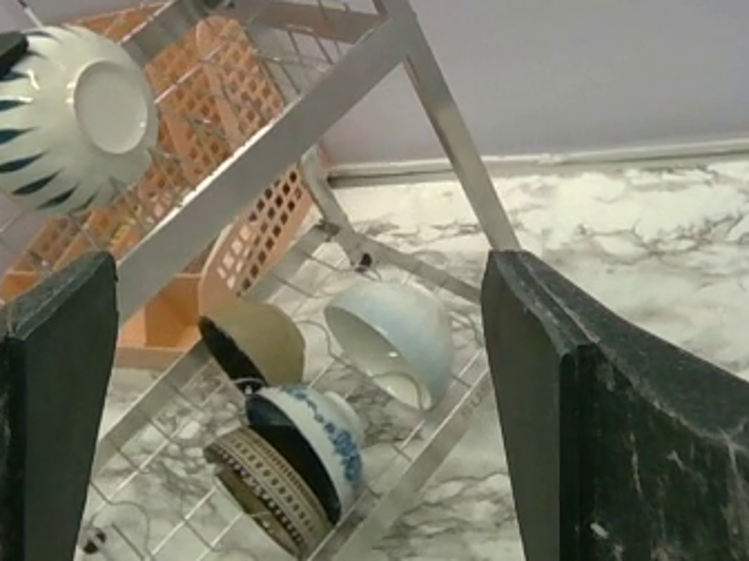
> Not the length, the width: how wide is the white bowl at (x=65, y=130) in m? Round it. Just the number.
0.09
